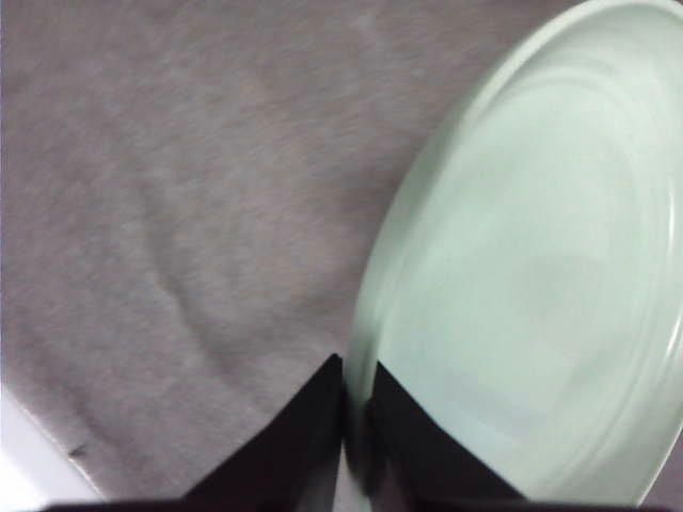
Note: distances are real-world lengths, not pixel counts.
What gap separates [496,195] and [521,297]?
39mm

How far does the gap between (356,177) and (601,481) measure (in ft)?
0.57

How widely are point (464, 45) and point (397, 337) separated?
193 millimetres

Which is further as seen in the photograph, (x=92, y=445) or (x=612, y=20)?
(x=92, y=445)

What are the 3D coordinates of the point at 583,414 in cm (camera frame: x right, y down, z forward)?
(9.3, 6.4, 19.4)

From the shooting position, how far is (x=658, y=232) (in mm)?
193

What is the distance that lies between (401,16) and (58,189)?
185 mm

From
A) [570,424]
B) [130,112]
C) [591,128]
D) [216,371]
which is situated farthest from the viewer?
[216,371]

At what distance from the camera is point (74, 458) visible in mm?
226

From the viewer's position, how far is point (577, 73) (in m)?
0.14

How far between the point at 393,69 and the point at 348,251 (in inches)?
3.82

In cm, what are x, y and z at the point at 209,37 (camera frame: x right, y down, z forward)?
(-6.5, -10.1, 22.5)

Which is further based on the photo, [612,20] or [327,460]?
[612,20]

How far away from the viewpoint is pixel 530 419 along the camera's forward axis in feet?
0.58

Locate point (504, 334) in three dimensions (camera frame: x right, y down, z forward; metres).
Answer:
(0.052, 0.027, 0.164)

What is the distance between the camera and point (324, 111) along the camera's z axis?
0.24 metres

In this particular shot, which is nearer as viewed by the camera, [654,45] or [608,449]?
[654,45]

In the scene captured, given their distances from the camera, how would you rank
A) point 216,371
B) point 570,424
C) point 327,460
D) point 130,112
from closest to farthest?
point 327,460, point 570,424, point 130,112, point 216,371

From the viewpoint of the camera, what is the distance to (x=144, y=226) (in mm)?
225

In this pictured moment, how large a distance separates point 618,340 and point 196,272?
18.9cm

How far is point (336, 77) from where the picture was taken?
0.796ft

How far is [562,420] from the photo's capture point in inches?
7.40

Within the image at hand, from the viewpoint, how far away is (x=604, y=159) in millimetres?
166
